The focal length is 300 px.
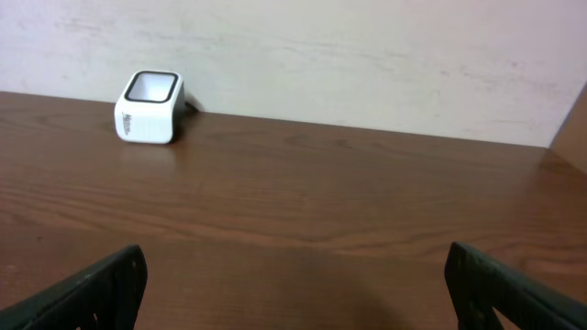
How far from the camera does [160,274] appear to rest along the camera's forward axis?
0.27 metres

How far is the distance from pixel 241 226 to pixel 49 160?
0.30 meters

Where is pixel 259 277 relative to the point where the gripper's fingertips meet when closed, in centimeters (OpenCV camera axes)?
(-3.0, 7.3, 18.7)

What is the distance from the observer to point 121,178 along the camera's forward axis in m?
0.39

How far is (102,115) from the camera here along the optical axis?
0.55 m

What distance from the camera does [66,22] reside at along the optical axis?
52.8 centimetres

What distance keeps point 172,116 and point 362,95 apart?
13.70 inches

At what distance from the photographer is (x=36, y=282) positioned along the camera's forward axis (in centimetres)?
25.6

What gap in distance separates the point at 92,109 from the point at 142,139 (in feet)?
0.61

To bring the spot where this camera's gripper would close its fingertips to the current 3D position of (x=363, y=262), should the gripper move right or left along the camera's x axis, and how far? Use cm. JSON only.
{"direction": "right", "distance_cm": 7.6}

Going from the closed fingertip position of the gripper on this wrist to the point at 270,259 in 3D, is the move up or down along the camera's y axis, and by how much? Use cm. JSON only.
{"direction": "down", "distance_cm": 6.2}

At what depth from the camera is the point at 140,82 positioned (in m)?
0.49

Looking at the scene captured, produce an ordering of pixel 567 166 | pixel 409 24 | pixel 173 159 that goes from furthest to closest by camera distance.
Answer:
pixel 567 166, pixel 409 24, pixel 173 159

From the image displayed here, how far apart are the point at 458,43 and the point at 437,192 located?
0.28 m

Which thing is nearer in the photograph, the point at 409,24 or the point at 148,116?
the point at 148,116

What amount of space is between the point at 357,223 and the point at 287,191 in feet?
0.33

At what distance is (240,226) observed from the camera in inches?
13.25

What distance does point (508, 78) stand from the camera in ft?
1.81

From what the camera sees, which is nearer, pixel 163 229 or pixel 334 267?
pixel 334 267

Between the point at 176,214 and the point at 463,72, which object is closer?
the point at 176,214

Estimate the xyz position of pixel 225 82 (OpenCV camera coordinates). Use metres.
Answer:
(-0.127, -0.157, 0.573)

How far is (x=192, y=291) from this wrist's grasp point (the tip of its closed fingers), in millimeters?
204

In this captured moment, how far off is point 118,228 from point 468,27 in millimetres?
612

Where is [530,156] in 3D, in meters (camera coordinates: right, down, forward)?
(0.468, -0.015, 0.575)

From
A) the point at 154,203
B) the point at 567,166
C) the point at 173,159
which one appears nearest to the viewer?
the point at 154,203

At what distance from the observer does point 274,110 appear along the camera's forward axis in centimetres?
59.9

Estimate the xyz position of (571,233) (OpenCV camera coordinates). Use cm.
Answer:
(36.7, 9.1, 38.5)
